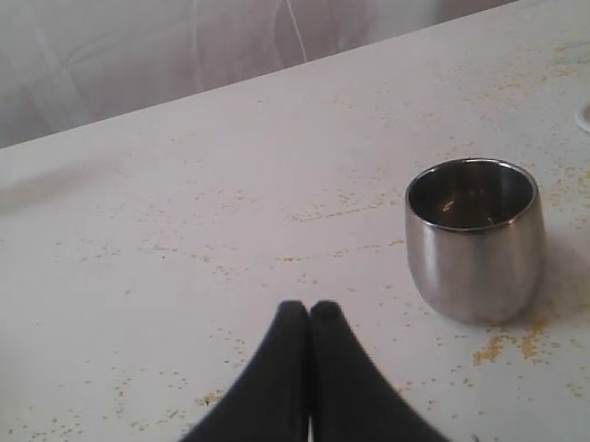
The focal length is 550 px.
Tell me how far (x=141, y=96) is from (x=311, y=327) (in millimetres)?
760

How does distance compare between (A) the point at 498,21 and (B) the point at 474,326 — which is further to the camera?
(A) the point at 498,21

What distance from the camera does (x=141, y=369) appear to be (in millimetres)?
353

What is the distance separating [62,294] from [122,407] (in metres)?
0.137

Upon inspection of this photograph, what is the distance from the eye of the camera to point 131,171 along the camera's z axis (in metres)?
0.574

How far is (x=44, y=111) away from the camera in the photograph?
80.0 cm

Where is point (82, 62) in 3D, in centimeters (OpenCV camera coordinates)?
(-29.6, -22.1, 76.5)

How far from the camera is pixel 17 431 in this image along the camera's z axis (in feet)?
1.117

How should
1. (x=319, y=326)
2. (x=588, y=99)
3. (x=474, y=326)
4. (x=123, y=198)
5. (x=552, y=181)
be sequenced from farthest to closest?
(x=123, y=198) → (x=588, y=99) → (x=552, y=181) → (x=474, y=326) → (x=319, y=326)

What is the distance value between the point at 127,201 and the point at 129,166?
0.249 ft

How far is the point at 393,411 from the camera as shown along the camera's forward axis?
77 mm

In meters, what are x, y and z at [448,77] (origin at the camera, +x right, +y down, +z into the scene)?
(0.162, -0.151, 0.575)

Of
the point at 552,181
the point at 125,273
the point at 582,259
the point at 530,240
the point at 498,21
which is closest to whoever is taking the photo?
the point at 530,240

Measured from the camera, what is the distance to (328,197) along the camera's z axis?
44.8 cm

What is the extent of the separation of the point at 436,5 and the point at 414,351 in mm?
595

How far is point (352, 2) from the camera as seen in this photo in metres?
0.750

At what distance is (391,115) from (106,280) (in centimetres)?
30.1

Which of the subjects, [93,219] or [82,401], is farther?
[93,219]

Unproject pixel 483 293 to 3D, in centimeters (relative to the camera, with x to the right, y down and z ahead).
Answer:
(9.9, 3.8, 29.1)

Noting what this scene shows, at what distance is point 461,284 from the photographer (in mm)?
291

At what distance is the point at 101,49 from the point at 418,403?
2.173 feet

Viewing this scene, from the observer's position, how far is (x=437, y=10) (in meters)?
0.760

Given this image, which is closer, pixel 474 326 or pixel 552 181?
pixel 474 326
